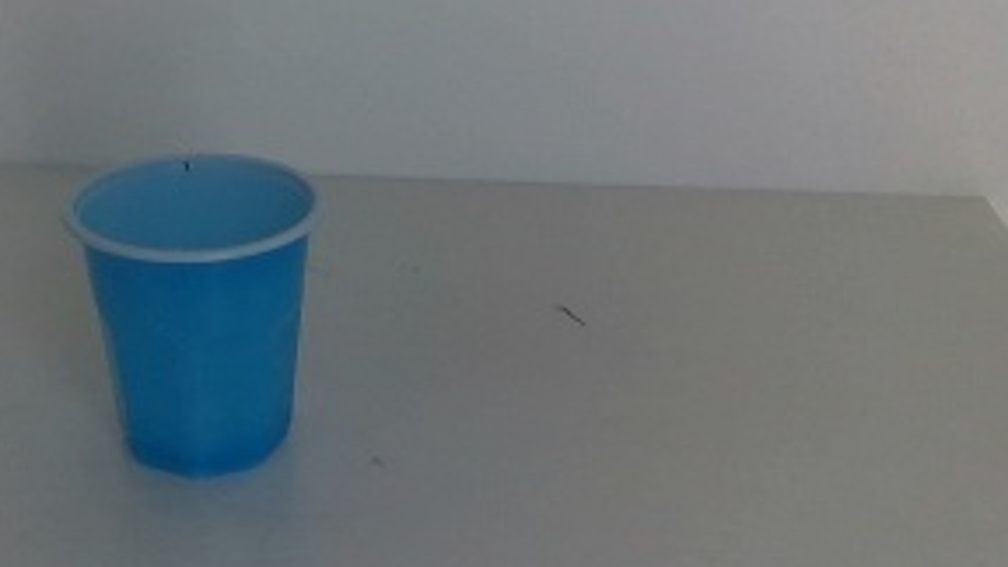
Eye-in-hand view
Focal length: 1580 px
**Let's figure out how wide the cup is. Answer in inches. Tell me briefly.**
Close to 2.2 inches.

**Along whichever side is longest, how long is the cup? Answer in inches. Tell me briefly.**
3.6 inches, roughly.

